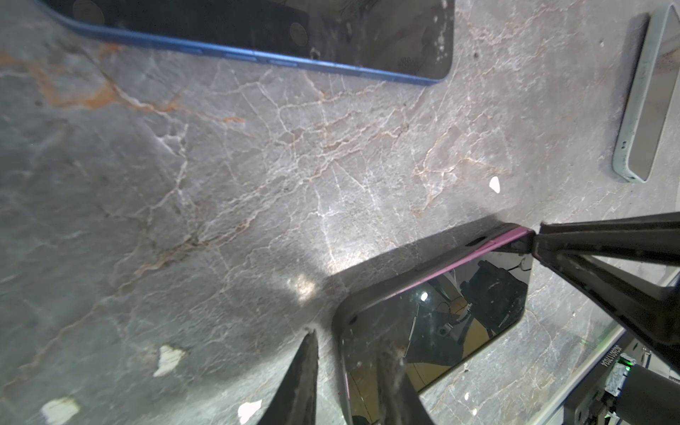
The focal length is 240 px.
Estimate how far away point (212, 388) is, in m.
0.095
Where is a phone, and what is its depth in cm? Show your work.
Position in the image: (388, 40)
Endpoints: (114, 42), (452, 42)
Apparent size = 452 - 114 = 338 px
Real size ≈ 13.3 cm
Depth = focal length * real size / apparent size = 240 * 13.3 / 338 = 9.4 cm
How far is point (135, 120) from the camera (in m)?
0.074
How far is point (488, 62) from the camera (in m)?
0.140
